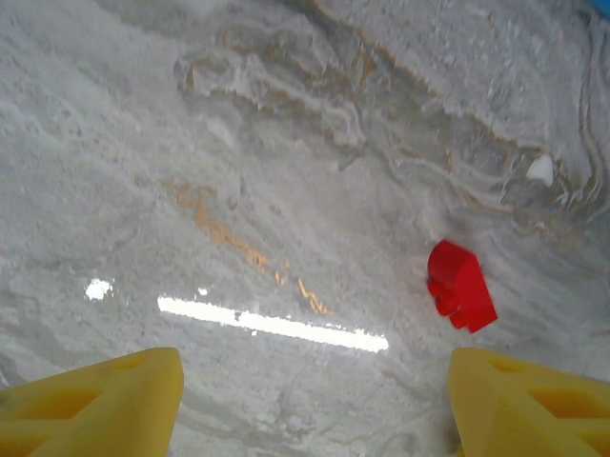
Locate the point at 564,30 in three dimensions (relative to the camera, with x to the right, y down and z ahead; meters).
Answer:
(0.150, -0.117, 0.218)

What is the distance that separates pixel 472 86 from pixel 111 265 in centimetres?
22.6

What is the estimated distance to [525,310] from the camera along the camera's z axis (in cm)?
26.4

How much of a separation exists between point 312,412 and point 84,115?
220 mm

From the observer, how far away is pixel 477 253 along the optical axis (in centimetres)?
24.4

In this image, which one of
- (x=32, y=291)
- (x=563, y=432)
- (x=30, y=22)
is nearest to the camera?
(x=563, y=432)

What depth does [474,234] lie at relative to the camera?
0.786 feet

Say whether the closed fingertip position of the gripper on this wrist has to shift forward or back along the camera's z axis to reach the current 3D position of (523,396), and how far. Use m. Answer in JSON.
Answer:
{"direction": "back", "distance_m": 0.028}

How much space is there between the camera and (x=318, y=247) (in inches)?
8.67

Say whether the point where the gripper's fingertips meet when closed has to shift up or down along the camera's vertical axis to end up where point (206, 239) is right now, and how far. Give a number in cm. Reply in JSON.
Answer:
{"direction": "up", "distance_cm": 2.9}

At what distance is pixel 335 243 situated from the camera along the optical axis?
222mm

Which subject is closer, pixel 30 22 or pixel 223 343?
pixel 30 22

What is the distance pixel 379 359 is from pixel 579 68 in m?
0.221

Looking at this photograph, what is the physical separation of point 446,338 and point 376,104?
0.163 m

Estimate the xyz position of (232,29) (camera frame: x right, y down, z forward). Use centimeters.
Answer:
(-3.8, -9.9, 18.3)

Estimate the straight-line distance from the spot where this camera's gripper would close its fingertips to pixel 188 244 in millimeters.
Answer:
133

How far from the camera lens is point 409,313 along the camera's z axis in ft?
0.801

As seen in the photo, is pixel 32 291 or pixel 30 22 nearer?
pixel 30 22

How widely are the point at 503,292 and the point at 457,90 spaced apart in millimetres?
139

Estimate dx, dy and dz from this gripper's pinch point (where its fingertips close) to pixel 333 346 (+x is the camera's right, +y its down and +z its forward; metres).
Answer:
(0.014, 0.040, 0.145)

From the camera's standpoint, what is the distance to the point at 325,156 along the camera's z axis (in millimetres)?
208

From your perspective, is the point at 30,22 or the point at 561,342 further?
the point at 561,342

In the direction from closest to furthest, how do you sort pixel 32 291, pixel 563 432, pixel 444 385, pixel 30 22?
pixel 563 432, pixel 30 22, pixel 32 291, pixel 444 385

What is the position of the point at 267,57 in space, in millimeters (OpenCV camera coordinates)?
(-22, -87, 189)

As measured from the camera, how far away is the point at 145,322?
21.0cm

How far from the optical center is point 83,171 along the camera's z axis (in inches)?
7.29

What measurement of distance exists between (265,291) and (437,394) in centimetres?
15.0
